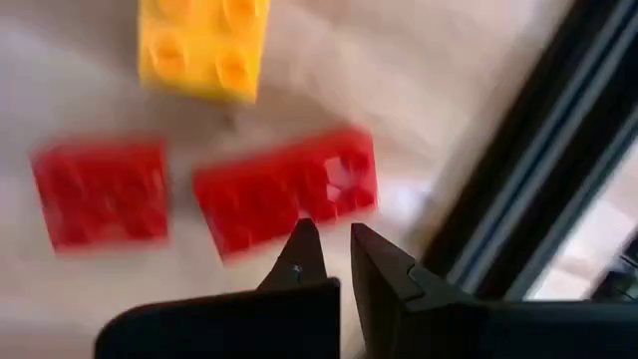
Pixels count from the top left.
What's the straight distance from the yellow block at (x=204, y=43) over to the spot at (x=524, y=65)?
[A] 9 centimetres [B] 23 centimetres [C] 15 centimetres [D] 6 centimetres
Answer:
[C] 15 centimetres
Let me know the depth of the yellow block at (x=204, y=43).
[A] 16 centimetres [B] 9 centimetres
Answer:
[B] 9 centimetres
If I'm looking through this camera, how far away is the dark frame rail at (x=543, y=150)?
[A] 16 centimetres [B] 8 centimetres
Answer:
[A] 16 centimetres
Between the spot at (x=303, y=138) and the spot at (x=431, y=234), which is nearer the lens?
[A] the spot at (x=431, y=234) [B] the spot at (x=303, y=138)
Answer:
[B] the spot at (x=303, y=138)
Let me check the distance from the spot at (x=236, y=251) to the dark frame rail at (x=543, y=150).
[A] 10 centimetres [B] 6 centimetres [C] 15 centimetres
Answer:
[C] 15 centimetres
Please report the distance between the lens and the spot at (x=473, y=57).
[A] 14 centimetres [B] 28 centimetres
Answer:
[A] 14 centimetres
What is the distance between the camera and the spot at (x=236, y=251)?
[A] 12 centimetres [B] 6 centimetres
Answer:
[A] 12 centimetres
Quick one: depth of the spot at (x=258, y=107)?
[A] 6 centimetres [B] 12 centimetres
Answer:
[B] 12 centimetres
